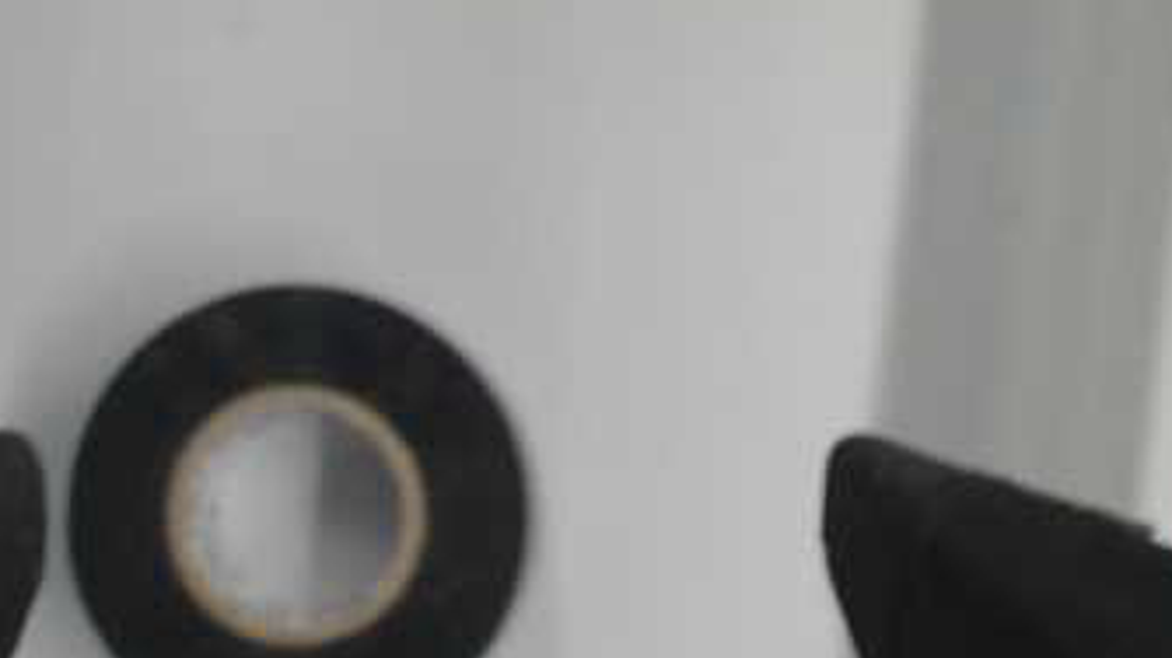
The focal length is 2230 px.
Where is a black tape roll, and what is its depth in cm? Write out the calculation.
Pixel: (299, 341)
Opposite edges: (71, 516), (526, 516)
Size in the image = 526 − 71 = 455 px
Physical size ≈ 6.5 cm
Distance = focal length × physical size ÷ size in the image = 2230 × 6.5 ÷ 455 = 31.9 cm
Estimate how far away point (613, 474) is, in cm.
33.1
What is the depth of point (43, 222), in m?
0.343
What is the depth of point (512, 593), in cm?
31.3
